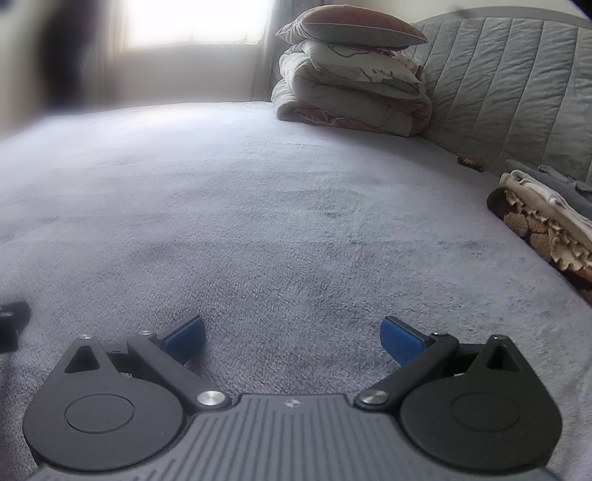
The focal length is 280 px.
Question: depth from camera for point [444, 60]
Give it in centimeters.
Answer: 76.4 cm

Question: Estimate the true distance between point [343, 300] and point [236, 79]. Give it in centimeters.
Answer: 246.4 cm

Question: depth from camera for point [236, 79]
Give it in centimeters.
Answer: 203.8 cm

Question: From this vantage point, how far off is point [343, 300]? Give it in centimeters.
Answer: 17.6 cm

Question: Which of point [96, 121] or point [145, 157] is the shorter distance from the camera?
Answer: point [145, 157]

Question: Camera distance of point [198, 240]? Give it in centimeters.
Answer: 21.4 cm

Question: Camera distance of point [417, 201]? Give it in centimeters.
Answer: 34.6 cm

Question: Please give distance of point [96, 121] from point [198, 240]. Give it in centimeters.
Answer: 106.7 cm

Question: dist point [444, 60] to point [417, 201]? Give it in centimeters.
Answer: 89.8 cm

